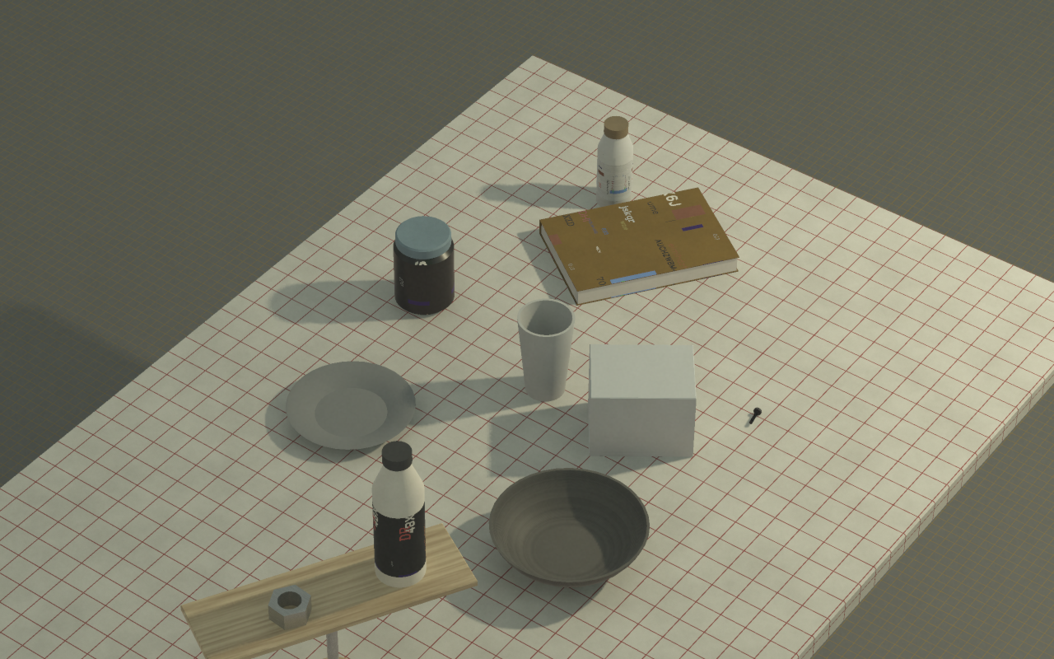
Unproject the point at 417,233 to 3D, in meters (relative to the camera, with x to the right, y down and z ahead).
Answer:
(-0.128, -0.113, 3.521)

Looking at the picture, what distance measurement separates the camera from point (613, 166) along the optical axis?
144.53 inches

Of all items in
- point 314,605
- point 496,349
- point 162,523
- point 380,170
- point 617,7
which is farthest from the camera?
point 617,7

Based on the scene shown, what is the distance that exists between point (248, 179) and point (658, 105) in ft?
2.274

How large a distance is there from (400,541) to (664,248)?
0.758 metres

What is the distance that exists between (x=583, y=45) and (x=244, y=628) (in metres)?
2.256

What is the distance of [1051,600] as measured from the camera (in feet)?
13.531

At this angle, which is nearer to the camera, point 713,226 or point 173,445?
point 173,445

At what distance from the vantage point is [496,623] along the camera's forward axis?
319.4 cm

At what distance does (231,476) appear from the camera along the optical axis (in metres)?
3.359

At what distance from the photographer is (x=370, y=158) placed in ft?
15.911

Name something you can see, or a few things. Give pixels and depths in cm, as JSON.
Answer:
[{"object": "nut", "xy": [292, 614], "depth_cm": 298.9}, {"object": "bowl", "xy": [569, 526], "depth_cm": 329.8}]

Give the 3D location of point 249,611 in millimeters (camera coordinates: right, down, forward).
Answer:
(-280, 284, 3018)

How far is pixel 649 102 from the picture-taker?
16.295 ft

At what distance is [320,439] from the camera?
3.386m

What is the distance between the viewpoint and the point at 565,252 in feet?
11.876

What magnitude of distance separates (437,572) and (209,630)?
0.241m
